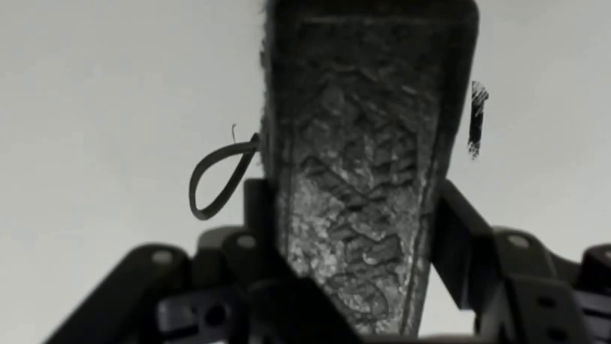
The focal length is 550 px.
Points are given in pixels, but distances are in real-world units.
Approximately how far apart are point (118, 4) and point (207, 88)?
0.175ft

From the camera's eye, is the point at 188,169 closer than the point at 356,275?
No

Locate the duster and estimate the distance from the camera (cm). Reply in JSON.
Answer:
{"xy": [360, 127], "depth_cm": 14.0}

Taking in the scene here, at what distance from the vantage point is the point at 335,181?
0.144 meters

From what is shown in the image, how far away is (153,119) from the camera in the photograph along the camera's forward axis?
249 millimetres

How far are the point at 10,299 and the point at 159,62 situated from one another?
0.165 meters

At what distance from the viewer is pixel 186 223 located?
267 mm

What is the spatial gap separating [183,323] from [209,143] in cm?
14.3

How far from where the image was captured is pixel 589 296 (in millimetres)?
123

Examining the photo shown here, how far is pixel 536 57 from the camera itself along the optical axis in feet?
0.758

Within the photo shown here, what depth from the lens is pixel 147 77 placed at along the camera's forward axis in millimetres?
242

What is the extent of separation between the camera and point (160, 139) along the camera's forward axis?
0.252m

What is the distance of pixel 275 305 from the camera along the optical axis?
9.6 centimetres

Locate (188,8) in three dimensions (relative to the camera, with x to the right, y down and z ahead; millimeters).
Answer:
(-50, -70, 230)

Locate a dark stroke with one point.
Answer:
[478,120]

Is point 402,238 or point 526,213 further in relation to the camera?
point 526,213

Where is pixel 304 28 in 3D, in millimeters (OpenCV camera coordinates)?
(0, -34, 128)

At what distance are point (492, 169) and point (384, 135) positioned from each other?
0.407 ft
